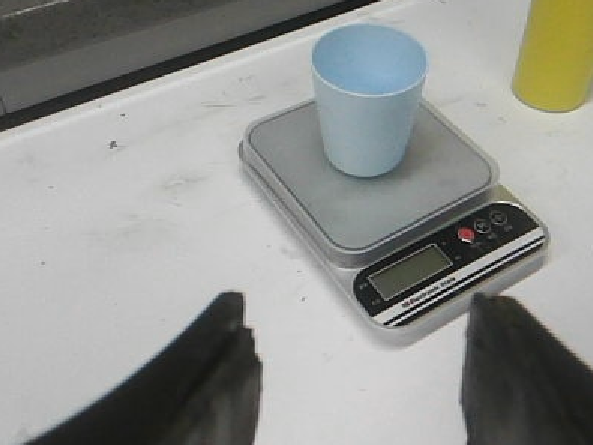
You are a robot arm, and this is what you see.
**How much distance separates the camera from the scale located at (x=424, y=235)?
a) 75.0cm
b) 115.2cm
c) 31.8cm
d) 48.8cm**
d

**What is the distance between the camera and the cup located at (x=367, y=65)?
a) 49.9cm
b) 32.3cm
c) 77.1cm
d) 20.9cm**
a

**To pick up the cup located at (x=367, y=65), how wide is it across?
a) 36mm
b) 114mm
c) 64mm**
c

